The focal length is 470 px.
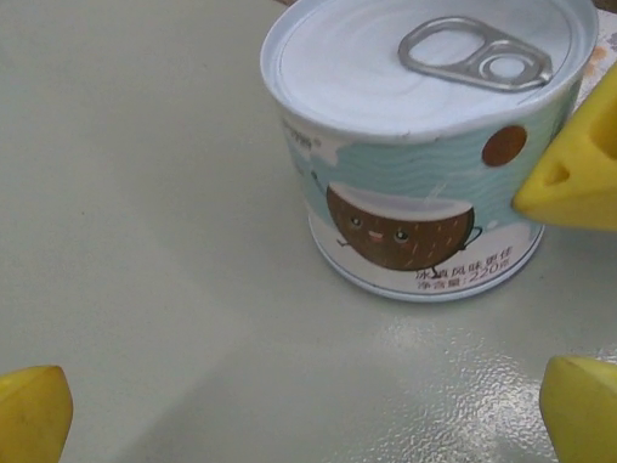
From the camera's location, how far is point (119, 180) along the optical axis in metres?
0.193

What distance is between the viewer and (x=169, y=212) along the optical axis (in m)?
0.179

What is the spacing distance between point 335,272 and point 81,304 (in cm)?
8.9

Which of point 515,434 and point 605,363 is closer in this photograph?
point 605,363

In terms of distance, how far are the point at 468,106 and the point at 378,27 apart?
0.122 feet

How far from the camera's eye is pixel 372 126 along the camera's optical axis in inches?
3.68

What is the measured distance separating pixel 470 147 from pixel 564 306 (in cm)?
6.9

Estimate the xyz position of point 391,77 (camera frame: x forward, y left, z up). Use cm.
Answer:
(10.2, -1.8, 3.4)

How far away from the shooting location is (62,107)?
0.227 meters

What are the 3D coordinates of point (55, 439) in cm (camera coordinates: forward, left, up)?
(9.0, 4.8, -3.9)

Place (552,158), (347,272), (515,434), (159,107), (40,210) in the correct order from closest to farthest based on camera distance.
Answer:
(552,158) → (515,434) → (347,272) → (40,210) → (159,107)

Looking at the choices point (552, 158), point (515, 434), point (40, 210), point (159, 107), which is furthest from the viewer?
point (159, 107)

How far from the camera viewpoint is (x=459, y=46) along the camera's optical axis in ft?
0.335

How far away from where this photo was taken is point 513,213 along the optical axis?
114 mm

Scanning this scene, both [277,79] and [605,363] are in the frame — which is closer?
[605,363]

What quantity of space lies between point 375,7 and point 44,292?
0.482ft

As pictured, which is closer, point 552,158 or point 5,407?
point 5,407

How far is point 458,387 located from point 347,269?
1.73 inches

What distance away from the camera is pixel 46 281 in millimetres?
171

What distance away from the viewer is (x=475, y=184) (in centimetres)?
10.1

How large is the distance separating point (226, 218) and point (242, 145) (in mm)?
36

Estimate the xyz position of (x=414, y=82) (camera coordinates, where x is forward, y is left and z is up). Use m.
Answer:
(0.099, -0.022, 0.032)

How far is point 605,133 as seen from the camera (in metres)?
0.090
